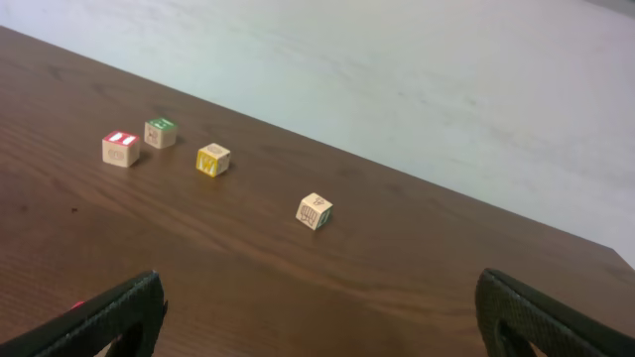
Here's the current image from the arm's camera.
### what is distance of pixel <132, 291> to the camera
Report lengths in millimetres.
The depth is 81 millimetres.

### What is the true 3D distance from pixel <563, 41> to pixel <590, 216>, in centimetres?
approx 33.8 centimetres

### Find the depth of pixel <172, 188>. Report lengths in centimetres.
I'd estimate 37.4 centimetres.

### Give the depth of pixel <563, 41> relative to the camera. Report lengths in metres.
Close to 0.507 metres.

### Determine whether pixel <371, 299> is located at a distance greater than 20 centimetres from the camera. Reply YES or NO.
YES.

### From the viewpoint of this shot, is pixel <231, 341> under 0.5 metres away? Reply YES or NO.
YES.

